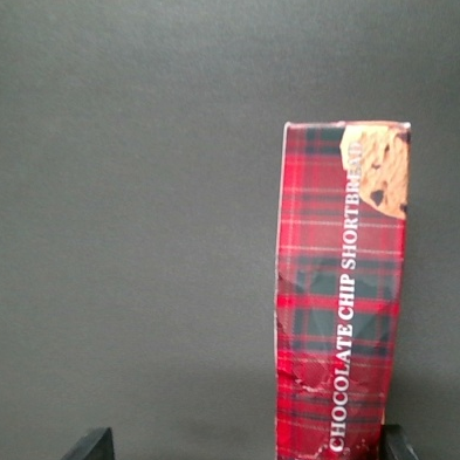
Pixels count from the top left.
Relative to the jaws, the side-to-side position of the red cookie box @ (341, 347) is 3.0 centimeters right.
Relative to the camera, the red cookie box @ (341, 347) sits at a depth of 12.7 centimeters.
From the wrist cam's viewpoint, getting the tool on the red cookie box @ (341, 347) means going up.
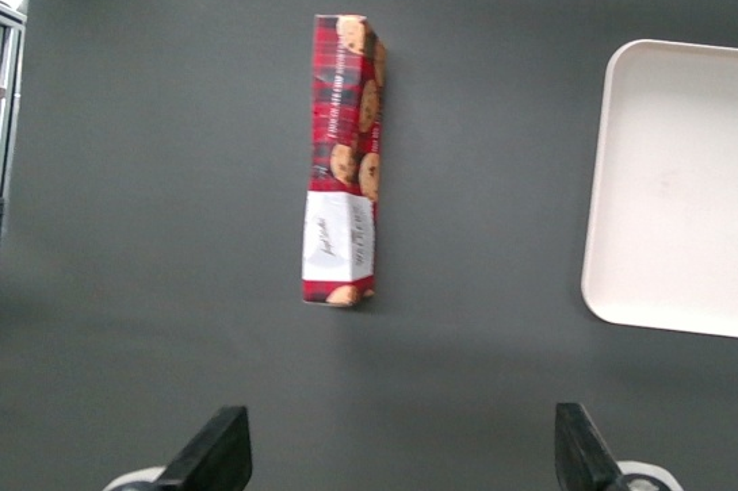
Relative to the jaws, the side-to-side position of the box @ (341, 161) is 5.9 centimeters left.
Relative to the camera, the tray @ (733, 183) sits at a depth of 47.8 centimeters.
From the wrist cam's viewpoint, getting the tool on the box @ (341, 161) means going up.
